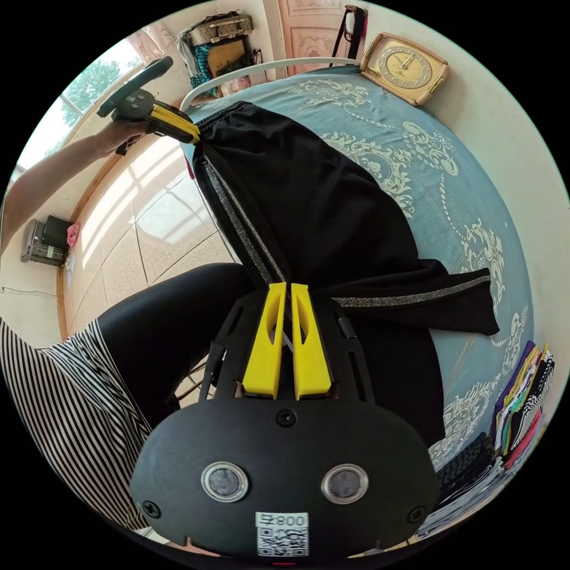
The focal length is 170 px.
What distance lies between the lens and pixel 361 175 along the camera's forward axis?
261mm

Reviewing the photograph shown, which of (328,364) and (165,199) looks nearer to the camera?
(328,364)

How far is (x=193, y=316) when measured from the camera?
233mm

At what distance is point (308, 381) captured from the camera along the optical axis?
0.062 metres

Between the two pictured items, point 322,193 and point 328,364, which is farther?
point 322,193

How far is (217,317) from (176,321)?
0.214 ft

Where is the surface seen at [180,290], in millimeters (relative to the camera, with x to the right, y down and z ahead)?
(-162, -2, 236)

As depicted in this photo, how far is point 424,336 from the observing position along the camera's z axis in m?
0.249

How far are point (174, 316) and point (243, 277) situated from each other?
13.2 centimetres

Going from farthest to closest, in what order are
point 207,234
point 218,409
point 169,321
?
point 207,234, point 169,321, point 218,409

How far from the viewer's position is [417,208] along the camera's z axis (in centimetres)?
27.7

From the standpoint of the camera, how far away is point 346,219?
25.1cm

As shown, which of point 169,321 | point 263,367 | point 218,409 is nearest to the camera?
point 218,409

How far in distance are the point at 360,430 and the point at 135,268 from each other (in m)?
1.490

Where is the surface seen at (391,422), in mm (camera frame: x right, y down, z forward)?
(39, 46, 40)

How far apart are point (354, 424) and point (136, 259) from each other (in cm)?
151.5

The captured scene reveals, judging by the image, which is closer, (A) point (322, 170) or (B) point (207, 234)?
(A) point (322, 170)

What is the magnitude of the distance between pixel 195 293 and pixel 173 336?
75 mm

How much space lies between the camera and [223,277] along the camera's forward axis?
0.271m

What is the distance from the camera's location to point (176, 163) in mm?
1045

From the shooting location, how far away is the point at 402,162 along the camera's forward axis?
28.6cm

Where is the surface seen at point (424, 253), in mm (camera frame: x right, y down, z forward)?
(296, -79, 270)

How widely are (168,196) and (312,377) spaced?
5.004 feet
